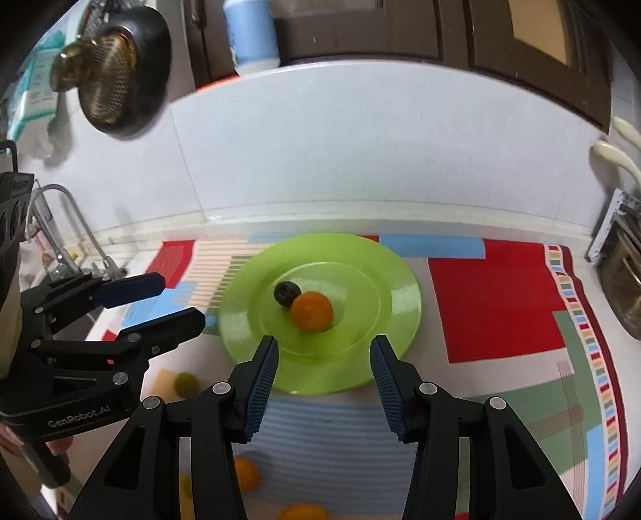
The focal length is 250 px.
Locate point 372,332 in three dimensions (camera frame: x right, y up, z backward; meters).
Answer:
(0.047, -0.055, -0.231)

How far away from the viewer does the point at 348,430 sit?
17.2 cm

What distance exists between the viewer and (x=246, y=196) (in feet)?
1.078

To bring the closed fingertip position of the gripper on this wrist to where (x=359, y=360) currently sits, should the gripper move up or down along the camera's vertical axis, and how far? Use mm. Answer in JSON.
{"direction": "down", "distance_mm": 38}

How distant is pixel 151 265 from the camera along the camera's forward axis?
1.129ft

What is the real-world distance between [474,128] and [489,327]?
0.761ft

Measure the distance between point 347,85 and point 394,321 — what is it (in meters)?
0.257

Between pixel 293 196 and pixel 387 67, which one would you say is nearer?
pixel 387 67

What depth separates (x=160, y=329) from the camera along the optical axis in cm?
10.1

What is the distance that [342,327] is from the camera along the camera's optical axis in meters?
0.242

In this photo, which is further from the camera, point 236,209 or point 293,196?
point 236,209

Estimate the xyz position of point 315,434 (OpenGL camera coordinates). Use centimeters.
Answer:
(-0.7, -13.0, -17.2)

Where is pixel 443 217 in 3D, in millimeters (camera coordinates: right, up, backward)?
(162, 78, -300)

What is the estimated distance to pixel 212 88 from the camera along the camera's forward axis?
216 mm

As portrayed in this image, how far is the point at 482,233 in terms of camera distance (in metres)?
0.296

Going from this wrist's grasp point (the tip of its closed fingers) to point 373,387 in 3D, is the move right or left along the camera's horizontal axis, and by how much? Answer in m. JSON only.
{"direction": "right", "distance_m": 0.042}

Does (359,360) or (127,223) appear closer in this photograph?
(359,360)

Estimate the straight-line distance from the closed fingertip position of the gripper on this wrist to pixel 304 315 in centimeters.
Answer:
10.0

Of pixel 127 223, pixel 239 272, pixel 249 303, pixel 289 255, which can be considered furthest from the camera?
pixel 127 223

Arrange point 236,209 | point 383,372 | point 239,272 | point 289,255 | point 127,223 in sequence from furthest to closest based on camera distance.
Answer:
point 127,223
point 236,209
point 289,255
point 239,272
point 383,372

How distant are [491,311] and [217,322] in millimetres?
318

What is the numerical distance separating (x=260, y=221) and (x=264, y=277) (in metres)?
0.093

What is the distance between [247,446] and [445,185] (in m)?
0.361

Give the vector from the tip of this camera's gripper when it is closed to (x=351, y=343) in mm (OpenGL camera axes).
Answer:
(25, -28, -98)

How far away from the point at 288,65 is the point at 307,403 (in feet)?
1.270

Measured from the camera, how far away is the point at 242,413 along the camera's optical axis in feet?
0.218

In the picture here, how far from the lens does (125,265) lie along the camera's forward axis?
386 millimetres
